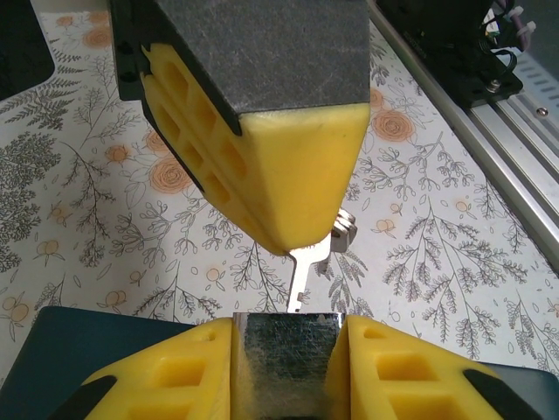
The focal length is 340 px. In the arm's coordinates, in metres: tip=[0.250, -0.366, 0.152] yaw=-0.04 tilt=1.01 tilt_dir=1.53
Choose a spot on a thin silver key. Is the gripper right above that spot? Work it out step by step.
Thin silver key: at (317, 253)
Spot straight below the gripper: (289, 335)
Offset right in the picture ~ 0.008 m
Offset up in the picture ~ 0.020 m
Picture right, in the arm's axes = (cos(yaw), sin(yaw)) = (cos(-0.04), sin(-0.04)) = (0.999, -0.040)
Picture up, in the arm's axes = (-sin(yaw), cos(yaw)) = (0.040, 0.999)
Move = offset right * picture right + offset up * picture up = 0.008 * (0.999, -0.040) + 0.020 * (0.040, 0.999) = (0.009, 0.020) m
Target = tip + move = (0.250, -0.366) + (0.009, 0.020) = (0.259, -0.346) m
Length of the move = sqrt(0.009**2 + 0.020**2) = 0.022 m
Lined up (within 0.02 m)? 0.022 >= 0.02, so no
